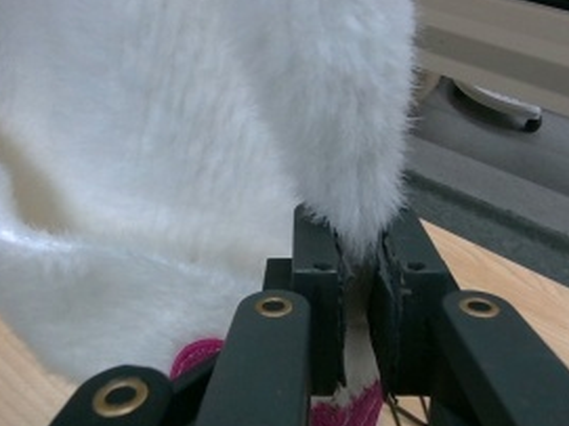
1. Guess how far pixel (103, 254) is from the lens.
Roughly 15.2 cm.
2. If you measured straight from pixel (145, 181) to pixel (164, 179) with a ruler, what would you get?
Roughly 0.9 cm.
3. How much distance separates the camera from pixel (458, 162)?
Roughly 155.1 cm.
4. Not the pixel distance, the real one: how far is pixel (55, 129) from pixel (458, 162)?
Roughly 156.3 cm.
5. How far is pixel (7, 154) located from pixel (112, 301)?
Roughly 6.3 cm.
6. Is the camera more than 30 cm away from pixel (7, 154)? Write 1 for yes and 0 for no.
0
